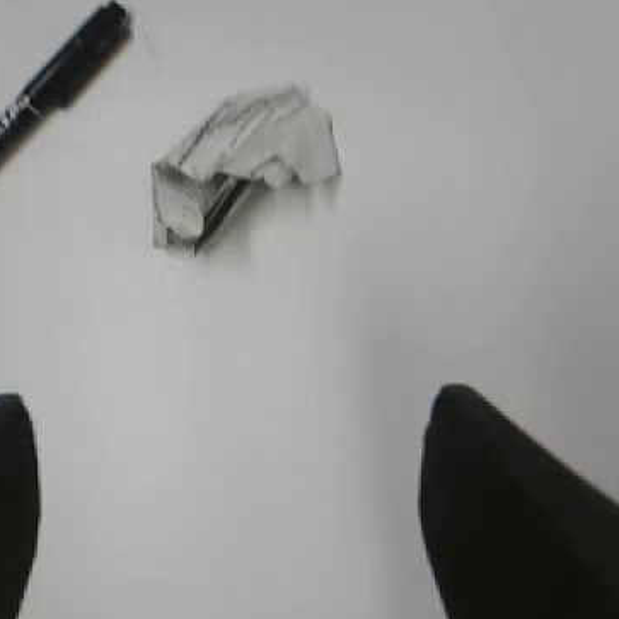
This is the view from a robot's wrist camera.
The black pen at pixel (53, 89): how far in front of the fingers, along the direction the hand points? (Unit: cm) Leave out the unit.
20.4
pointing line of jaws within 3.9 cm of the black pen at pixel (53, 89)
Reply YES or NO.
NO
